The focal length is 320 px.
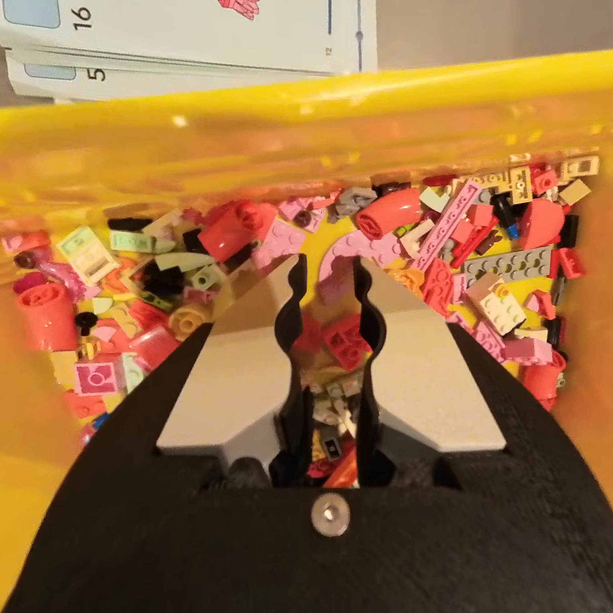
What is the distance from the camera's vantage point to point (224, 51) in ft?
0.417

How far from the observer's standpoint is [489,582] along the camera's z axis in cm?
4.3

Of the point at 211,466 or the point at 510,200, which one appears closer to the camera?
the point at 211,466

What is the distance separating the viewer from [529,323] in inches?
6.84

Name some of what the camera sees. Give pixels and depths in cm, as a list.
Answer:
- deep yellow plastic bin (73, 166): 5.7 cm

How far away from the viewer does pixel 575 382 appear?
0.567 ft

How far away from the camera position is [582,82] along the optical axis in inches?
1.85

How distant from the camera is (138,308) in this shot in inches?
6.00

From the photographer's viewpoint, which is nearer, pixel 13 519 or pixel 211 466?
pixel 211 466

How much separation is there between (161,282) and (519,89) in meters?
0.141

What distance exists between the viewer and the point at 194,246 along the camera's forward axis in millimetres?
144

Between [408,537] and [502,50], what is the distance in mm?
184

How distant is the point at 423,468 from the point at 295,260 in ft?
0.281

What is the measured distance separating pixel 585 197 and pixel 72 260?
234mm

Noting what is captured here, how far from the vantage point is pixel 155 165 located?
0.063 metres

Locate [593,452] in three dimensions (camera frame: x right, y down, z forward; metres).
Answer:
(0.160, 0.081, 0.170)

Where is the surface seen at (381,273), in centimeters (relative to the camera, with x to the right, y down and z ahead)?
(2.8, -1.2, 11.7)
